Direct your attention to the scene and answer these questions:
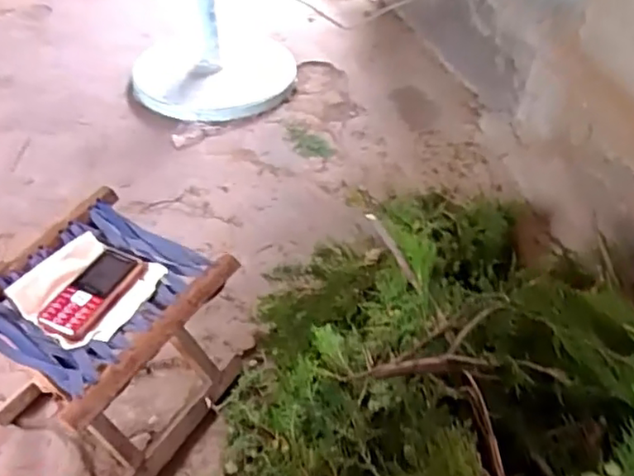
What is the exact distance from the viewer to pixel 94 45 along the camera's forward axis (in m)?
1.533

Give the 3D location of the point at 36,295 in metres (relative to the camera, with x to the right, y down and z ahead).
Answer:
(-0.309, 0.063, 0.663)

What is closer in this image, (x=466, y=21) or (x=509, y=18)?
(x=509, y=18)

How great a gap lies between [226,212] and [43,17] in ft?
3.087

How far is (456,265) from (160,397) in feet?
1.538

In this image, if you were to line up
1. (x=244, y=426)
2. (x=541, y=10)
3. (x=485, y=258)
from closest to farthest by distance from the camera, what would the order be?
(x=244, y=426) < (x=485, y=258) < (x=541, y=10)

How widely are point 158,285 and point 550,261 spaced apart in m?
0.696

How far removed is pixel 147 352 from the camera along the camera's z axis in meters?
0.628

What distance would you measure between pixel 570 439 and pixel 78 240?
0.575 metres

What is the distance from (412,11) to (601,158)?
76.3 centimetres

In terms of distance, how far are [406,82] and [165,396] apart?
2.941 ft

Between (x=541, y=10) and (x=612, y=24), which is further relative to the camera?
(x=541, y=10)

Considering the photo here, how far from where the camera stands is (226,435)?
31.92 inches

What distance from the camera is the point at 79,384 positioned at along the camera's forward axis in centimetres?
60.4

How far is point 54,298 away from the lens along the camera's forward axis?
657 mm

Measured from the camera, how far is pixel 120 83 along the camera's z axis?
138.1 centimetres

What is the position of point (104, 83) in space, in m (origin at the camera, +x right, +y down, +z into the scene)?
(-0.490, -0.357, 1.387)

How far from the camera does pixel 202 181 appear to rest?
116.0 cm

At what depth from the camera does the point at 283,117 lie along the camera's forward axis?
1.336 metres

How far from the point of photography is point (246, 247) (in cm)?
107.3

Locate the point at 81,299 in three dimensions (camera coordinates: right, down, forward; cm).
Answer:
(-25.7, 6.7, 65.7)

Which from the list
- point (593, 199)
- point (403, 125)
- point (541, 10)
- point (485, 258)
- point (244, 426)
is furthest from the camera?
point (403, 125)

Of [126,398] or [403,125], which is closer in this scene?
[126,398]
